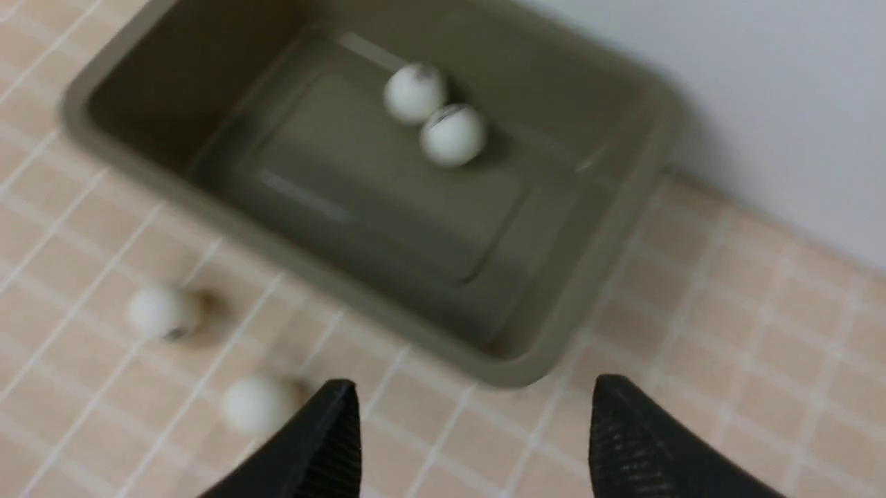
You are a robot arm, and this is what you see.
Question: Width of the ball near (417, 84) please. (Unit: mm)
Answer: I'd estimate 45 millimetres.

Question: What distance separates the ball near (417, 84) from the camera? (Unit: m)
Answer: It's roughly 0.430 metres from the lens.

